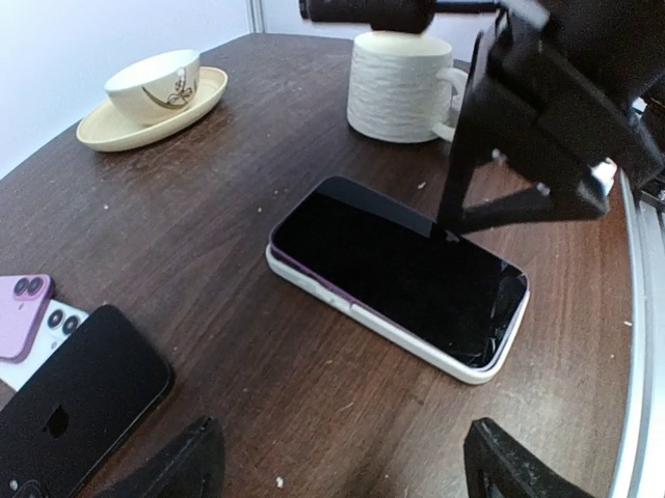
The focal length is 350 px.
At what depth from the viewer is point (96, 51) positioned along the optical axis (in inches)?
15.80

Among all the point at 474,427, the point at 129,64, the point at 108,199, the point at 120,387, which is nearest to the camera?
the point at 474,427

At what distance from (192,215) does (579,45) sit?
256 mm

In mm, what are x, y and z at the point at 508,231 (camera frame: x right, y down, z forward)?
(119, -20, 231)

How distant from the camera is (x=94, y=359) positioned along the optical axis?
0.16 metres

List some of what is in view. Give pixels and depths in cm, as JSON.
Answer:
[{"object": "white mug", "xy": [401, 88], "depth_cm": 26.0}, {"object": "black phone", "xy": [79, 399], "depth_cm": 14.2}, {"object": "white phone case", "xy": [441, 359], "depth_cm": 16.2}]

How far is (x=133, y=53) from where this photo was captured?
462 mm

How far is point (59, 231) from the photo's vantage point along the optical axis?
24.6 centimetres

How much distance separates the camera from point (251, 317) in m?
0.19

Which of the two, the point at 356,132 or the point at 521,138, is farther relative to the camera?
the point at 356,132

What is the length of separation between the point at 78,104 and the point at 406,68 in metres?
0.52

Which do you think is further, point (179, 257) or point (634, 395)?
point (179, 257)

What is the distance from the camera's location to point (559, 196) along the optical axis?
11.0 cm

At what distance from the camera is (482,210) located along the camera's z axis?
0.498 ft

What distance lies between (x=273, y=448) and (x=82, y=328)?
0.13m

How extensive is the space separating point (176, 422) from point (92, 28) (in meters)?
0.59

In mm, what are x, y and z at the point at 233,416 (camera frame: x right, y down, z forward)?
(-53, 77, 154)

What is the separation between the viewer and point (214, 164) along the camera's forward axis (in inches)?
11.49
